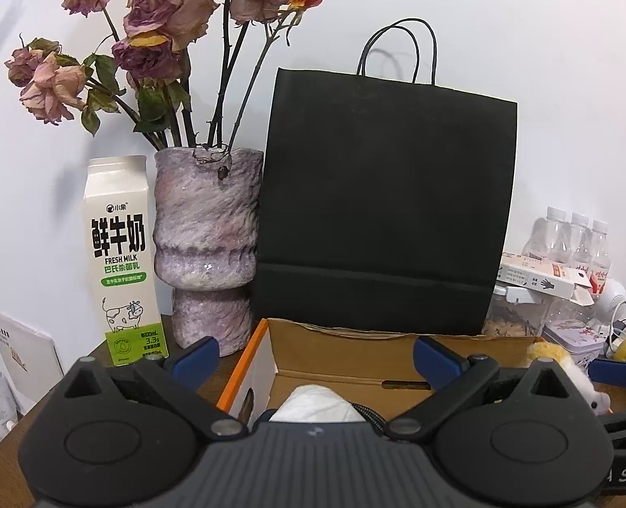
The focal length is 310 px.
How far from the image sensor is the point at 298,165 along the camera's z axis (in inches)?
11.03

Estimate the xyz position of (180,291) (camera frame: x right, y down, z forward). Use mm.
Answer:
(-153, 43, 324)

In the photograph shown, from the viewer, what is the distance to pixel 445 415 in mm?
61

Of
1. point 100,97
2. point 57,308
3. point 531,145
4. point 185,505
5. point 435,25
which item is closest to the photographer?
point 185,505

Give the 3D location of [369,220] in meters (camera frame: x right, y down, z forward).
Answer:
(0.054, -0.032, 0.287)

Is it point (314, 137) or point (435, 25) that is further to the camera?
point (435, 25)

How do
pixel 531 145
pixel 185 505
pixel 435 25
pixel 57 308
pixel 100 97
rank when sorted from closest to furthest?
1. pixel 185 505
2. pixel 100 97
3. pixel 435 25
4. pixel 531 145
5. pixel 57 308

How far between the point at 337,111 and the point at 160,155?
0.183 m

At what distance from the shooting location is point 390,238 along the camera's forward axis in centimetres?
28.8

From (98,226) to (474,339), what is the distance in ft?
1.352

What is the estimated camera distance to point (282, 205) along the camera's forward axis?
29.0cm

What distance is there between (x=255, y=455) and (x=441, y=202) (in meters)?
0.277

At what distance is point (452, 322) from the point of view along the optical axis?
0.298m

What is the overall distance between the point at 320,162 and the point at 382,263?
115 mm

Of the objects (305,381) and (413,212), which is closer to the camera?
(413,212)

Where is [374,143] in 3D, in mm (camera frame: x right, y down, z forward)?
(58, -105, 270)

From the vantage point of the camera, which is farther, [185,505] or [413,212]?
[413,212]

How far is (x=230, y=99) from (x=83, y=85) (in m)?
0.208

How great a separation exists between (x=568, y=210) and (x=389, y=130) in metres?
0.360

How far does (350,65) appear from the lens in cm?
34.6

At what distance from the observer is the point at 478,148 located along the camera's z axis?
9.94 inches

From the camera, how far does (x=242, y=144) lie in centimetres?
38.5

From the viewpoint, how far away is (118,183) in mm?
259
